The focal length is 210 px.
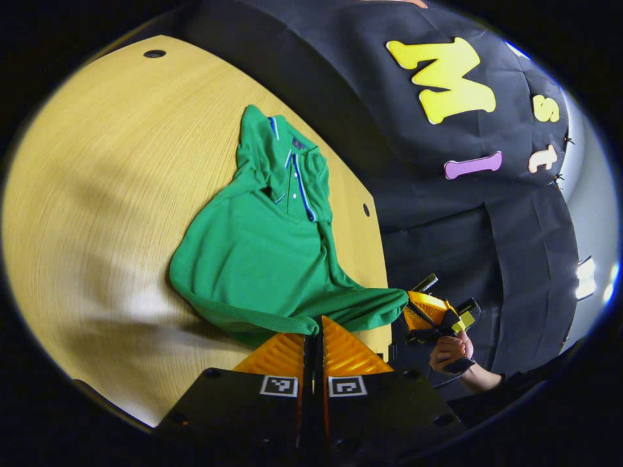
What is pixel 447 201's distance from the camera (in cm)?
84.0

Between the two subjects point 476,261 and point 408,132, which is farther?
point 476,261

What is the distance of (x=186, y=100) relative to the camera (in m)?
0.203

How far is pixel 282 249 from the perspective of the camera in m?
0.286

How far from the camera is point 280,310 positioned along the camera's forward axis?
24.8 cm

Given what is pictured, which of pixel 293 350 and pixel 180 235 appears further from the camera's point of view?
pixel 180 235

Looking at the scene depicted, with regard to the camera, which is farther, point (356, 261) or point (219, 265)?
point (356, 261)

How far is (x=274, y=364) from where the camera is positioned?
3.13 inches

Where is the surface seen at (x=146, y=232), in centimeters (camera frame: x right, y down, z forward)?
(-14.9, -0.2, 14.5)

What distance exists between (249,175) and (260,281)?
154 millimetres

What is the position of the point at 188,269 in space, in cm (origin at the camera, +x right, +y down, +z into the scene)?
(-11.5, 3.7, 16.6)

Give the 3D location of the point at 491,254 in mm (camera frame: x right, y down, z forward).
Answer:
(1001, 126, 833)

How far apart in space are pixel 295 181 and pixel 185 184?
0.207 meters

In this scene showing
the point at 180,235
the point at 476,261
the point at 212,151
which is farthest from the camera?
the point at 476,261

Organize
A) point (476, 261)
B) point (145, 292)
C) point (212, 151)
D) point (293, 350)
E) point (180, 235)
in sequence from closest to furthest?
point (293, 350)
point (145, 292)
point (180, 235)
point (212, 151)
point (476, 261)

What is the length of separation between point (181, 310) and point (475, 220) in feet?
4.118

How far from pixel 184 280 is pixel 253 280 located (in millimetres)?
85

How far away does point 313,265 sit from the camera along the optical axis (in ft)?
1.099

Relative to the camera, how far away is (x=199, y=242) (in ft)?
0.606

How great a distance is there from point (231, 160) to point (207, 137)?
53 mm

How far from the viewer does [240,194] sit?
0.240m

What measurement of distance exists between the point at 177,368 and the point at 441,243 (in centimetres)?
121.8

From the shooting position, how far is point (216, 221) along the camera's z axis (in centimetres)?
20.3
